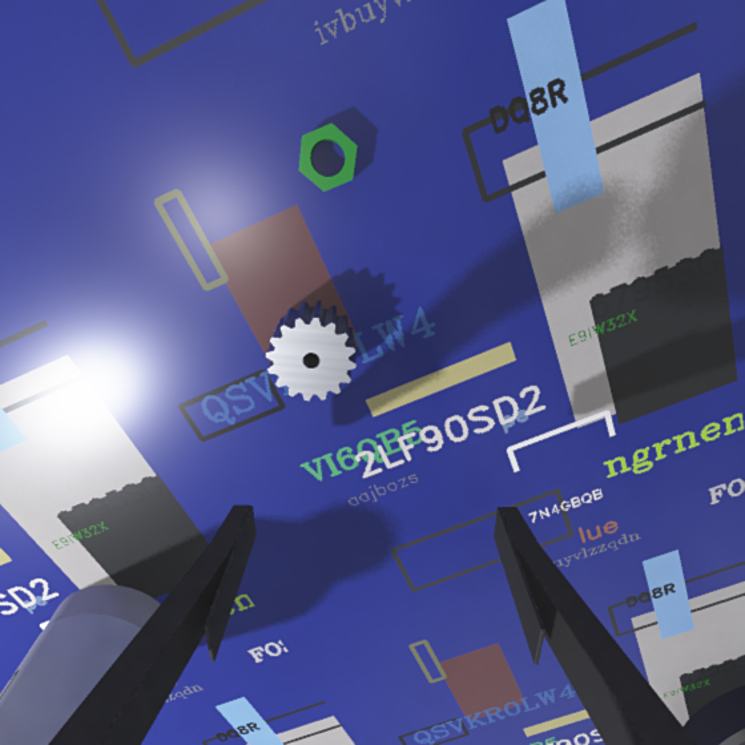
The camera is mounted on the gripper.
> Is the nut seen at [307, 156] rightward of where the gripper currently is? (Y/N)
N
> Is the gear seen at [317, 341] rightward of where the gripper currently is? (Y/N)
N
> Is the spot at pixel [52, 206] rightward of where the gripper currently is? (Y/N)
N
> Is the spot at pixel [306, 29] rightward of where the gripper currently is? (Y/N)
N
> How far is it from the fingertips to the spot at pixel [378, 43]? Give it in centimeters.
14.2 centimeters.
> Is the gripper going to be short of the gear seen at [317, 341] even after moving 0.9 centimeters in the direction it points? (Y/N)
Y
